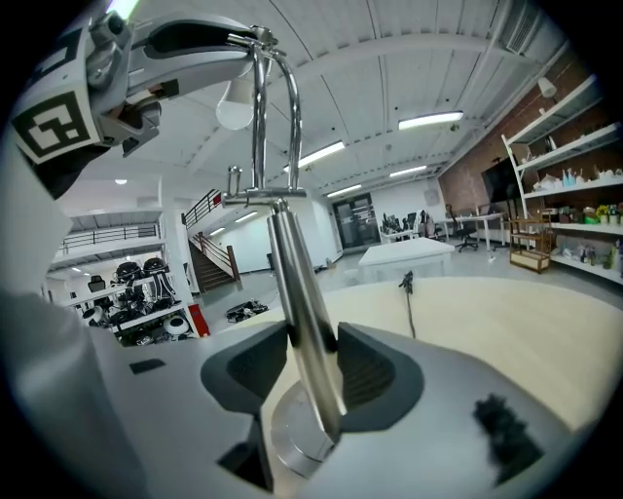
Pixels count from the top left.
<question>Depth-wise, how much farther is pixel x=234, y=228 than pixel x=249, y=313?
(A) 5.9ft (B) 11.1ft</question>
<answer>B</answer>
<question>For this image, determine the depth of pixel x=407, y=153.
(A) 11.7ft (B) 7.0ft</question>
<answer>A</answer>
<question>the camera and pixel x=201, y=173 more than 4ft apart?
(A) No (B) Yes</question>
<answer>B</answer>
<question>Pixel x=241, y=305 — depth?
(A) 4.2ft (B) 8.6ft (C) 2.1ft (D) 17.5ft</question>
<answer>B</answer>
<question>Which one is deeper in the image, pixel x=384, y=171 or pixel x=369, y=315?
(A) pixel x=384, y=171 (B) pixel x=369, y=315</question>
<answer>A</answer>
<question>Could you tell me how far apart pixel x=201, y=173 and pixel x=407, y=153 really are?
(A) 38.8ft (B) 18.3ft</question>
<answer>B</answer>
